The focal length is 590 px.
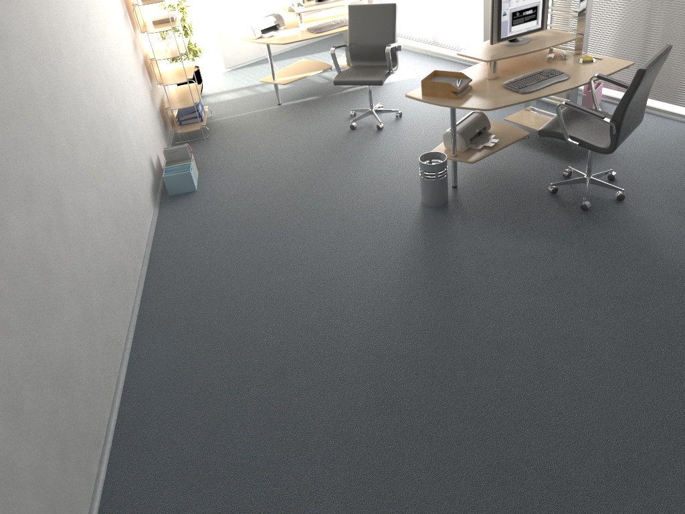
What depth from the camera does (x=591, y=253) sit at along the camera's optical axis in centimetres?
386

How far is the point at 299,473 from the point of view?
2.81m

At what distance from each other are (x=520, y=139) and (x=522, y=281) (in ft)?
4.83

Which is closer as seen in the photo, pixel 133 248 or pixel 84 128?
pixel 84 128

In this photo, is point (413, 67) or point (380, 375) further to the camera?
point (413, 67)

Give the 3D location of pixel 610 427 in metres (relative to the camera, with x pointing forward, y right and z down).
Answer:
(2.80, 1.26, 0.80)

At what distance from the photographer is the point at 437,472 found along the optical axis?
2721mm

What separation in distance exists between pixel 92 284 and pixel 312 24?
14.2 feet

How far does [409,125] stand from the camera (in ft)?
19.1

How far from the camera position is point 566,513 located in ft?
8.17

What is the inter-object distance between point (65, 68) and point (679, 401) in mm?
3843

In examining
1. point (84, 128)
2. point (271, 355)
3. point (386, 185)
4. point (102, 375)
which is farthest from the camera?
point (386, 185)

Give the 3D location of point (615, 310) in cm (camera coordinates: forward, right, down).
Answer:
(341, 157, 31)

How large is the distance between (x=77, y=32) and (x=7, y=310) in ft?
7.67

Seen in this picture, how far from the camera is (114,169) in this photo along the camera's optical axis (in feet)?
13.7

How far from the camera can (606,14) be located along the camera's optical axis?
17.7 ft

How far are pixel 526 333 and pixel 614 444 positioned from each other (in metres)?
0.79

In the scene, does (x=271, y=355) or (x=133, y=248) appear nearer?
(x=271, y=355)

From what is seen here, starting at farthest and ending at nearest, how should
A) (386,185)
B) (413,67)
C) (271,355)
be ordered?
(413,67) > (386,185) > (271,355)

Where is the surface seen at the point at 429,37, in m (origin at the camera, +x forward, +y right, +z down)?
(7.42, 1.09, -2.75)

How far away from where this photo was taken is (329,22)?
6421 mm

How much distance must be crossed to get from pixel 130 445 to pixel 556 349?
91.5 inches

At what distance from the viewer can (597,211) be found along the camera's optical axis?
423 centimetres
